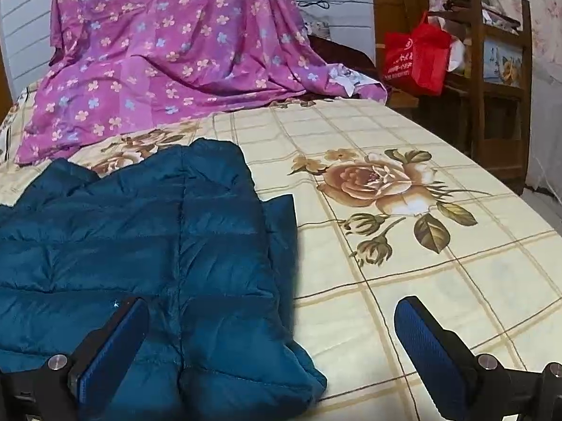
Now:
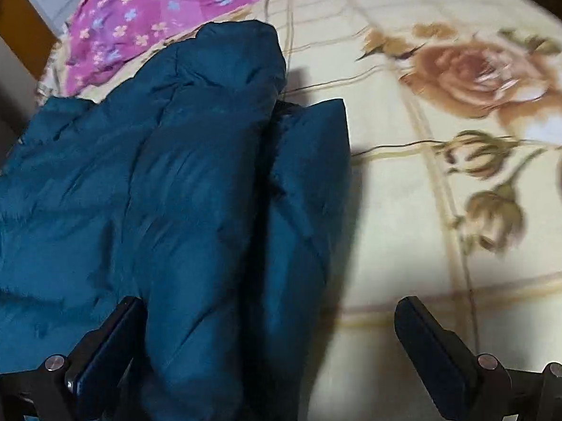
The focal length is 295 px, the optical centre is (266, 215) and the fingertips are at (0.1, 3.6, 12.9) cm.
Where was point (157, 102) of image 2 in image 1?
[175, 185]
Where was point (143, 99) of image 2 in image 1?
[157, 182]
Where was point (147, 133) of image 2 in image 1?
[179, 203]
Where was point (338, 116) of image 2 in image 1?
[290, 204]
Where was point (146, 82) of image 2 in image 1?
[157, 170]
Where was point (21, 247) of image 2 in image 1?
[78, 260]
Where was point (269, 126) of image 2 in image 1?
[257, 206]
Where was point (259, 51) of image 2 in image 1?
[237, 164]
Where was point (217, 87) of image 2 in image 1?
[213, 183]
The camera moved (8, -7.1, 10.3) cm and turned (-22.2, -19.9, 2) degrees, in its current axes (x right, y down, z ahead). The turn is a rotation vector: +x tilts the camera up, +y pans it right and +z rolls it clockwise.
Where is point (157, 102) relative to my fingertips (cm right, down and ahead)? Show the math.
Match in image 1: (175, 185)
Lens distortion: large, but it mostly cancels out here
Corrected for the turn = (175, 185) rotated by (22.2, 19.9, -2) degrees = (274, 63)
Disparity in x = 274 − 157 = 117 px
Pixels from centre = 274 − 266 = 8 px
Depth = (focal length × move right − pixels from centre × move ahead) ÷ disparity = (295 × 8 − 8 × 10.3) ÷ 117 = (2360 − 82.4) ÷ 117 = 2277.6 ÷ 117 = 19.5 cm
Right of the camera ≈ -8.0 cm
Down from the camera ≈ -8.4 cm
From the fingertips = (right, down, depth) − fingertips = (-8.0, -8.4, 19.5) − (0.1, 3.6, 12.9) = (-8.1, -12.0, 6.6) cm
Between the fingers? no
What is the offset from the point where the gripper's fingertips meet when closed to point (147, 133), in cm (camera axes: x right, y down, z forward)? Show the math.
Match in image 1: (179, 203)
Lens distortion: large, but it mostly cancels out here
Corrected for the turn = (179, 203) rotated by (22.2, 19.9, -2) degrees = (280, 84)
Disparity in x = 280 − 147 = 133 px
Pixels from centre = 280 − 266 = 14 px
Depth = (focal length × move right − pixels from centre × move ahead) ÷ disparity = (295 × 8 − 14 × 10.3) ÷ 133 = (2360 − 144.2) ÷ 133 = 2215.8 ÷ 133 = 16.7 cm
Right of the camera ≈ -7.4 cm
Down from the camera ≈ -5.1 cm
From the fingertips = (right, down, depth) − fingertips = (-7.4, -5.1, 16.7) − (0.1, 3.6, 12.9) = (-7.5, -8.7, 3.8) cm
Between the fingers? no
